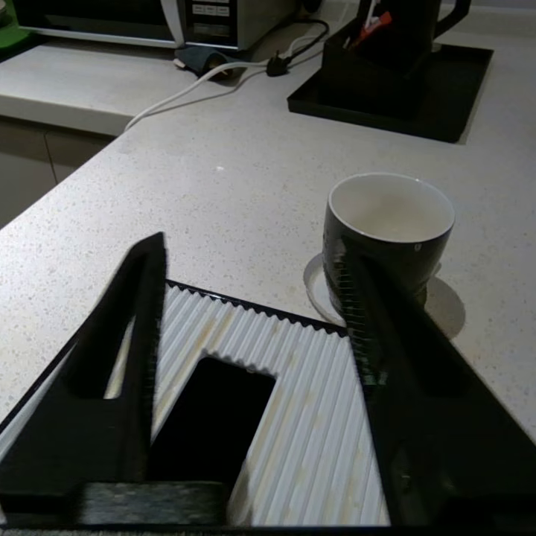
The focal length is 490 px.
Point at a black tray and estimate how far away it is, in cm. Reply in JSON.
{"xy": [456, 65], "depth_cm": 81.3}
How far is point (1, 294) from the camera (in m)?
0.437
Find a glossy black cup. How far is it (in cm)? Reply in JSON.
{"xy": [390, 211], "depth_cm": 39.5}
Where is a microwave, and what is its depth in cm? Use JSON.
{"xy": [152, 23], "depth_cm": 85.6}
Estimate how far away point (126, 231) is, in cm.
50.2
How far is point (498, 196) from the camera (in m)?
0.536
